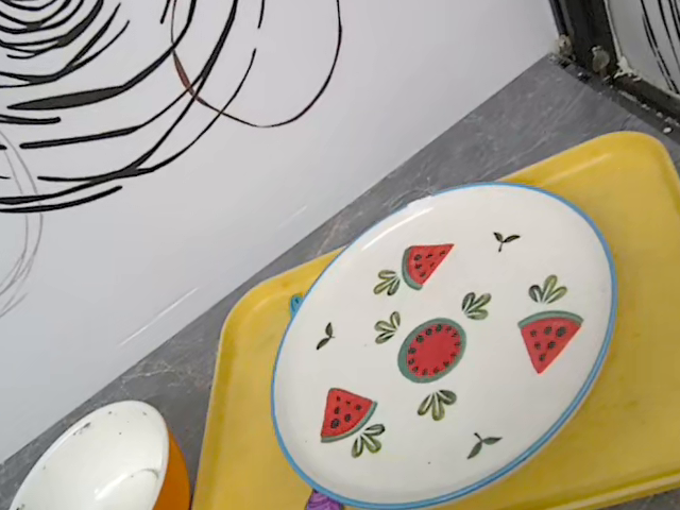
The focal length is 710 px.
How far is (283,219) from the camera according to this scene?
0.576 m

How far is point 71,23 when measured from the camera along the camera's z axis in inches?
19.25

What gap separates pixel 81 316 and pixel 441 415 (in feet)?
1.067

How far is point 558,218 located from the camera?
0.396 m

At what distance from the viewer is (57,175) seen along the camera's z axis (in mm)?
523

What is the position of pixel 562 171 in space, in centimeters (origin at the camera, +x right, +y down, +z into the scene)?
(14.0, -4.6, 44.0)

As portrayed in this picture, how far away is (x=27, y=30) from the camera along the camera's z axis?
1.588 feet

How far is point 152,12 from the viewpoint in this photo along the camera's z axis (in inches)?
19.60

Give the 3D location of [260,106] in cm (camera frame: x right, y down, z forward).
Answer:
(-5.4, -9.6, 53.9)

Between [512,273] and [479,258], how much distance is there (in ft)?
0.089

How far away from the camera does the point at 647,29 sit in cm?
51.6

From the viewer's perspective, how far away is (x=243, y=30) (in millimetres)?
515

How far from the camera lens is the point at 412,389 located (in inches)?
15.14

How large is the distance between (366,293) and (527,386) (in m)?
0.139

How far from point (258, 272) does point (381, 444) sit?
227mm

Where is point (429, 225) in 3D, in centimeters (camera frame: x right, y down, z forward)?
(6.0, -1.5, 45.8)
